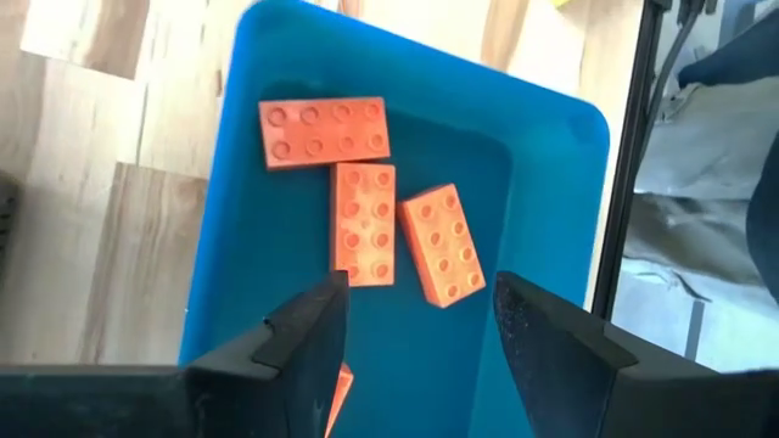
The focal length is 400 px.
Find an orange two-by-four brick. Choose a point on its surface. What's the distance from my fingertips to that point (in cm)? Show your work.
Where the fingertips would meet: at (428, 291), depth ≈ 11.0 cm
Orange two-by-four brick: at (320, 132), depth ≈ 19.8 cm
Forward = object depth - fingertip depth = 19.8 - 11.0 = 8.8 cm
Right of the fingertips ≈ -4.6 cm
Down from the fingertips ≈ -6.4 cm
Distance = √(forward² + right² + down²) = √(8.8² + (-4.6)² + (-6.4)²) = 11.8 cm
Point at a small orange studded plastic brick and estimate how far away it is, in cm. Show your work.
Location: (363, 181)
Edge pixels: (363, 164), (363, 285)
Span in the image = 285 - 164 = 121 px
Actual span ≈ 6.3 cm
Distance from the camera = focal length × actual span / span in the image = 400 × 6.3 / 121 = 20.8 cm
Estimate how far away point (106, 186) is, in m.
0.187
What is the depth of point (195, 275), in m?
0.145
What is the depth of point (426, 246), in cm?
21.7
